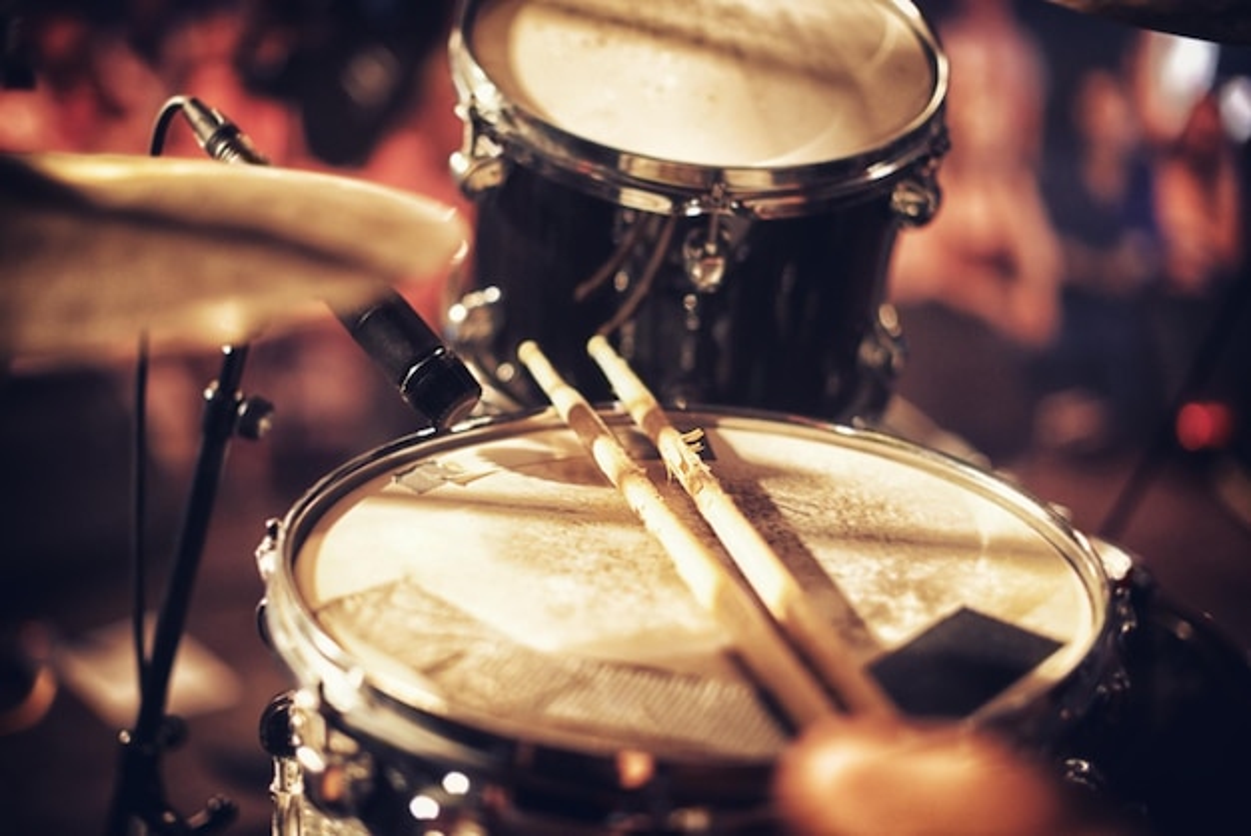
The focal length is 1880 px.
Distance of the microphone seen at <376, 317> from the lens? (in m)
approximately 0.882 metres
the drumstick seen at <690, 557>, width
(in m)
approximately 0.016 metres
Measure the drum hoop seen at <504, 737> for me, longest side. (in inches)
approximately 13.8 inches
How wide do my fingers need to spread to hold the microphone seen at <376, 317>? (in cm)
approximately 2.7 centimetres
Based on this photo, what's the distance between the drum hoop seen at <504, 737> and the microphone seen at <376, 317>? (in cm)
approximately 23.8 centimetres
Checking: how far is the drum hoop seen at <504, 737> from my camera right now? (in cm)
approximately 73.4 centimetres
